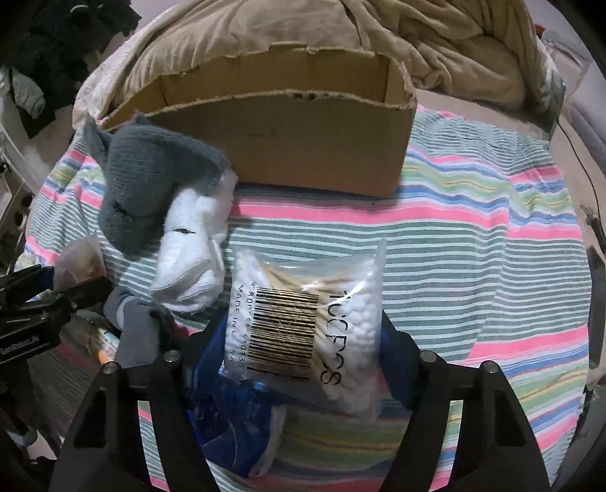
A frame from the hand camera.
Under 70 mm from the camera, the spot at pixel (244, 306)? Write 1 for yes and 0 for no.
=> 0
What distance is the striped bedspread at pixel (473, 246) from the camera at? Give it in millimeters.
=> 116 mm
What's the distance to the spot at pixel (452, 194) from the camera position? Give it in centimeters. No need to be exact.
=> 14 cm
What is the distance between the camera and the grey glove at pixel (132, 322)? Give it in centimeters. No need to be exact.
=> 10 cm
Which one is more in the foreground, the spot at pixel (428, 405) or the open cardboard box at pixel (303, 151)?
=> the spot at pixel (428, 405)
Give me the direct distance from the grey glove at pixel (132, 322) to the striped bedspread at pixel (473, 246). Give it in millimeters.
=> 203 mm
